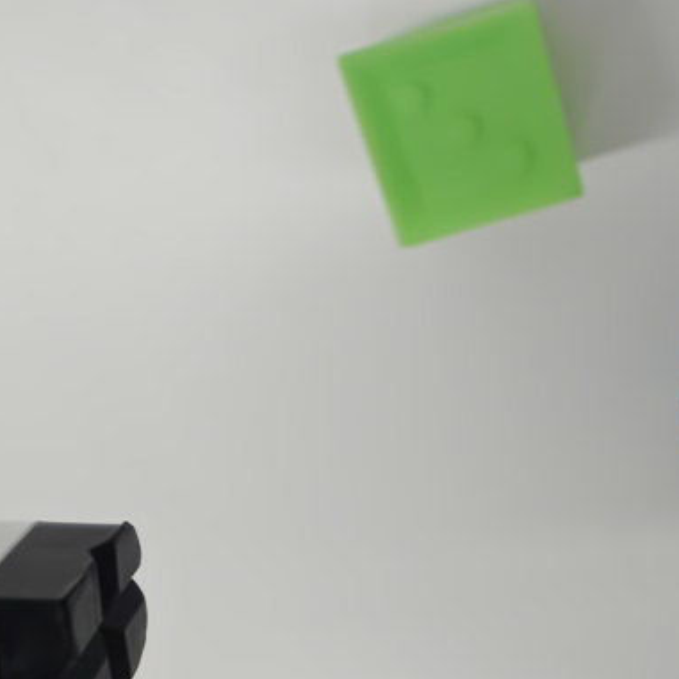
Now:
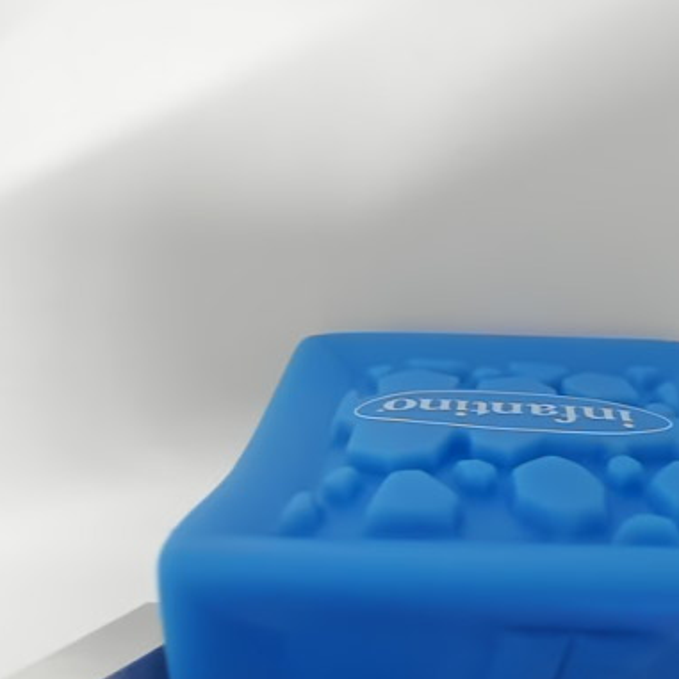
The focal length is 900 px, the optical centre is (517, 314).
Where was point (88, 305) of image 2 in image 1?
[661, 237]
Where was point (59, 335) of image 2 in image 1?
[644, 246]
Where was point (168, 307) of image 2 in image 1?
out of view
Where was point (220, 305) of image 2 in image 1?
out of view
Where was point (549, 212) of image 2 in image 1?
out of view
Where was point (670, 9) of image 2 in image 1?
out of view
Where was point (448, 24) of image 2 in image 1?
out of view
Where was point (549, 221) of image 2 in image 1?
out of view
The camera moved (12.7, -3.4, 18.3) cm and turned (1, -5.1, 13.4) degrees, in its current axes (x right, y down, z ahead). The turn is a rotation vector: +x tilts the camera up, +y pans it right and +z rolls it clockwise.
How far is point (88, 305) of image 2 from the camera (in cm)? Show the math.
Same point in image 1: (661, 237)
Lens distortion: small
With the camera's turn undone = (661, 237) rotated by (-1, 5.1, -13.4) degrees = (723, 210)
Parallax in x = 723 − 88 = 635 px
Pixels from centre = 723 − 517 = 206 px
Depth = (focal length × move right − pixels from centre × move ahead) ÷ parallax = (900 × 12.7 − 206 × 18.3) ÷ 635 = (11430 − 3769.8) ÷ 635 = 7660.2 ÷ 635 = 12.1 cm
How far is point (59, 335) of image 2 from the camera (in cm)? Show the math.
Same point in image 1: (644, 246)
Lens distortion: small
With the camera's turn undone = (644, 246) rotated by (-1, 5.1, -13.4) degrees = (708, 223)
Parallax in x = 708 − 59 = 649 px
Pixels from centre = 708 − 517 = 191 px
Depth = (focal length × move right − pixels from centre × move ahead) ÷ parallax = (900 × 12.7 − 191 × 18.3) ÷ 649 = (11430 − 3495.3) ÷ 649 = 7934.7 ÷ 649 = 12.2 cm
